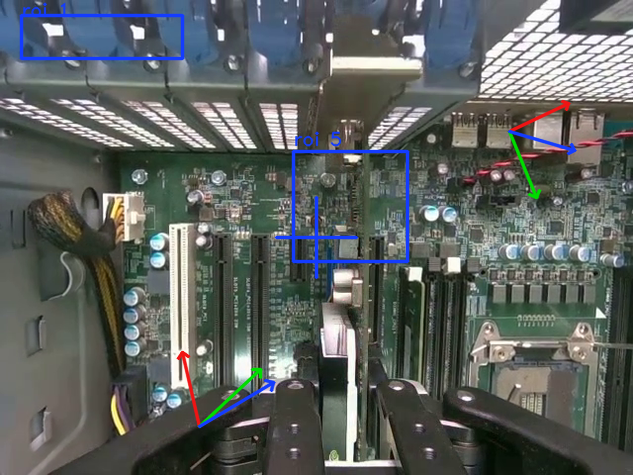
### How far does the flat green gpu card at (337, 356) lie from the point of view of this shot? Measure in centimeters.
12.2 centimetres

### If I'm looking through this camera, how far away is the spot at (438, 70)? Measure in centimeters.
10.1 centimetres

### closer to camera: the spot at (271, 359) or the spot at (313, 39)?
the spot at (313, 39)

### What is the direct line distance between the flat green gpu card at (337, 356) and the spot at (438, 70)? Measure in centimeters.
8.7 centimetres

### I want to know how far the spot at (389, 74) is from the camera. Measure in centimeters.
9.8 centimetres

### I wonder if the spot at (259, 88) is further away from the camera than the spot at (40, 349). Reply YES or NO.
NO

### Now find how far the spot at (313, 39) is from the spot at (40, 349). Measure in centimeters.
15.7 centimetres

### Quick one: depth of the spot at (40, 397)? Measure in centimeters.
15.5 centimetres

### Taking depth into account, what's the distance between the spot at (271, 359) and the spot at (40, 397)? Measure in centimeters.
10.6 centimetres

